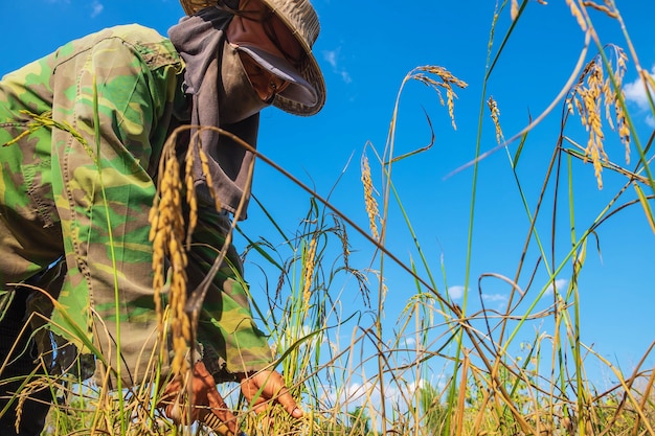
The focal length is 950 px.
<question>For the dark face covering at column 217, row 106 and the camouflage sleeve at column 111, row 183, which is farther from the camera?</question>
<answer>The dark face covering.</answer>
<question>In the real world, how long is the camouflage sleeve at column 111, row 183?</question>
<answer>About 20.2 inches.</answer>
